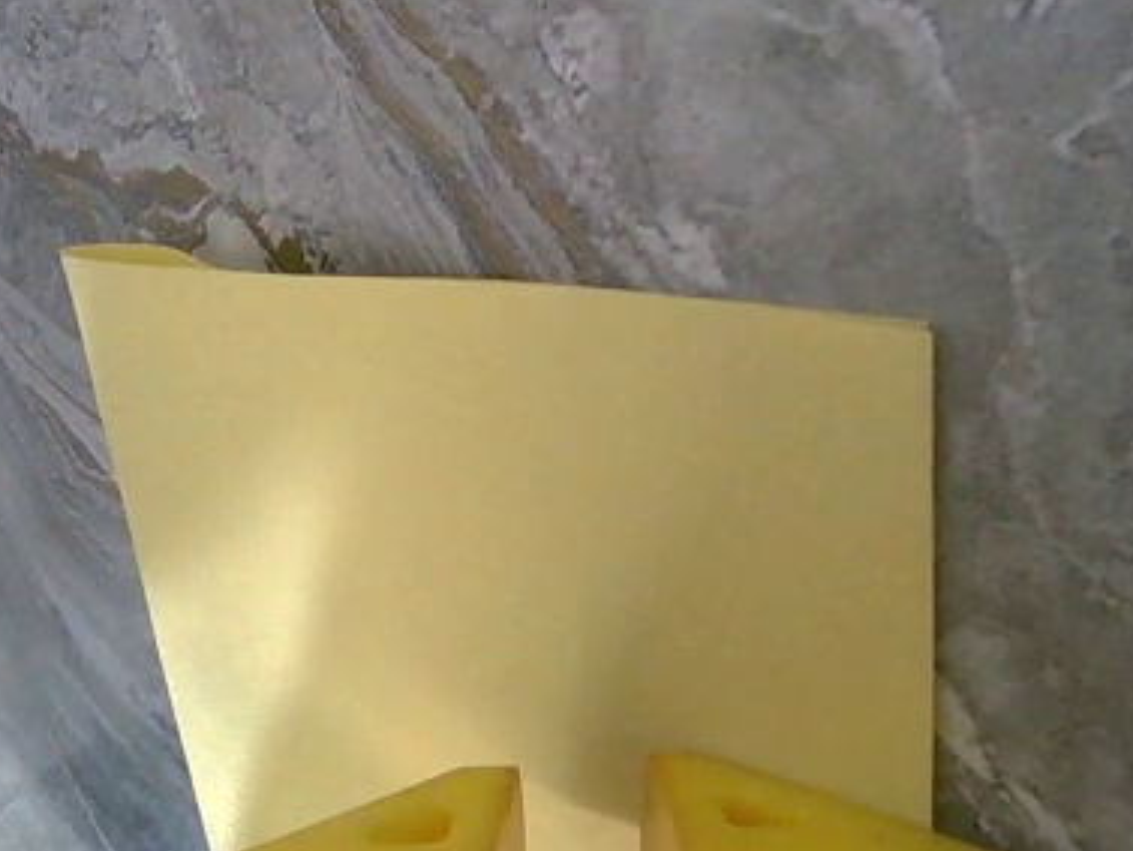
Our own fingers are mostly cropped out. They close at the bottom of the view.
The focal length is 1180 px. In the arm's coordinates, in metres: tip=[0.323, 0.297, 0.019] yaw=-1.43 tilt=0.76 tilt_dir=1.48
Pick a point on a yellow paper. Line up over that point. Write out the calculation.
Yellow paper: at (560, 533)
Spot straight below the gripper: (620, 797)
Gap right in the picture ~ -0.005 m
Gap up in the picture ~ 0.022 m
Picture right, in the arm's axes = (cos(yaw), sin(yaw)) = (cos(-1.43), sin(-1.43)) = (0.140, -0.990)
Picture up, in the arm's axes = (-sin(yaw), cos(yaw)) = (0.990, 0.140)
Move = gap right * picture right + gap up * picture up = -0.005 * (0.140, -0.990) + 0.022 * (0.990, 0.140) = (0.021, 0.008) m
Goal = tip + move = (0.323, 0.297) + (0.021, 0.008) = (0.344, 0.305) m
Length of the move = sqrt(0.021**2 + 0.008**2) = 0.022 m
Already lined up (within 0.02 m)? 0.022 >= 0.02, so no
